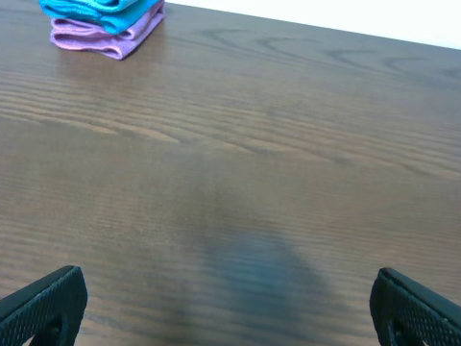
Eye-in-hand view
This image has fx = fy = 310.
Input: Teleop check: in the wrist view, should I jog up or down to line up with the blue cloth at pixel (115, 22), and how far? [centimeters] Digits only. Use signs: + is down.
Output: -7.2
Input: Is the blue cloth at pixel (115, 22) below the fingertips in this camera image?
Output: no
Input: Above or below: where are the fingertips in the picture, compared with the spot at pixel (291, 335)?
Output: above
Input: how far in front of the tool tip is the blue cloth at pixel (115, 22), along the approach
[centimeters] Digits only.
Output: 34.5
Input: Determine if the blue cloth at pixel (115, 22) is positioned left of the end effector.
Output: yes
